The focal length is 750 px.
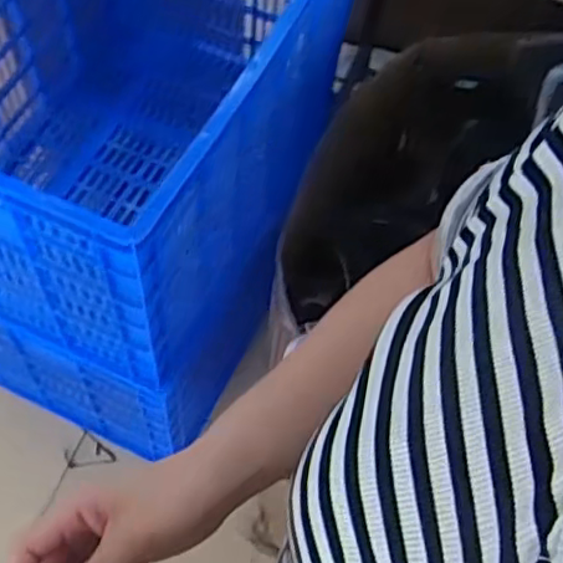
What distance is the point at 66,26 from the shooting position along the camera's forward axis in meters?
1.322

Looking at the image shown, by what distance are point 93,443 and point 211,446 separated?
1080mm

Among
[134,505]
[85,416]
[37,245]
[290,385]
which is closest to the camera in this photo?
[134,505]

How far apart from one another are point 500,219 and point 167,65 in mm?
1251

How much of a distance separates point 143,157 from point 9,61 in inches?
10.15

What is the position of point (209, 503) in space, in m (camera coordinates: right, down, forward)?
(-0.040, 0.125, 0.410)

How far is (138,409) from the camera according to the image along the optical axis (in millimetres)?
1213

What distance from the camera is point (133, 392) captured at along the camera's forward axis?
1139 mm

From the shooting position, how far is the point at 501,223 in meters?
0.306

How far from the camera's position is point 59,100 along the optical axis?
136.7 cm

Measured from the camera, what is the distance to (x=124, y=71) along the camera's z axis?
1433 mm

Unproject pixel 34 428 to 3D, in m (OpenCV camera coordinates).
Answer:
(-0.509, 0.302, 1.489)

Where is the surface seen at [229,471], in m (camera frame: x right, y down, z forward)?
(-0.030, 0.109, 0.421)

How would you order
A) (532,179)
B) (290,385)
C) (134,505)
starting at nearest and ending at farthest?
(532,179) < (134,505) < (290,385)

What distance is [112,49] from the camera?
4.588 feet

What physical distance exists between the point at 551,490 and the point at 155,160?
1.126 metres

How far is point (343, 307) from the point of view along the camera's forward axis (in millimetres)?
488

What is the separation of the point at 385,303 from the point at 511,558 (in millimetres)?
268

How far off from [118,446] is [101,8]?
796mm

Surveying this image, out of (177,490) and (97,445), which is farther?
(97,445)

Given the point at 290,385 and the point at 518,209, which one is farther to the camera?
the point at 290,385

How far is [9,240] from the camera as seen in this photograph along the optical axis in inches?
35.31

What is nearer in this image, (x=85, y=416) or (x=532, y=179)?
(x=532, y=179)
